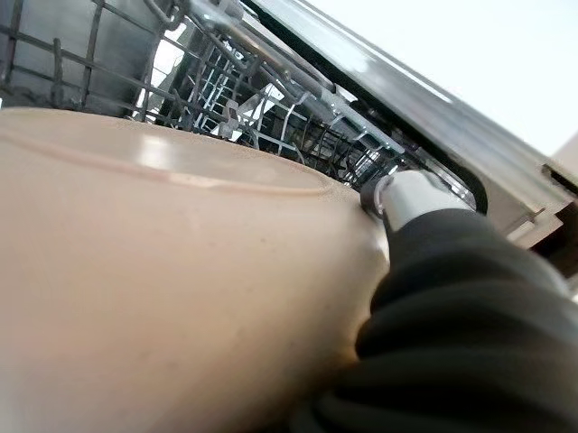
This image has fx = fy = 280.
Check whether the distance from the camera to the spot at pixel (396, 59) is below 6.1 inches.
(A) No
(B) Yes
(A) No
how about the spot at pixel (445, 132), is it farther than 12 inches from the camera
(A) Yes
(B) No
(B) No
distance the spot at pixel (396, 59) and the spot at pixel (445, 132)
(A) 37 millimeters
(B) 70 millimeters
(B) 70 millimeters
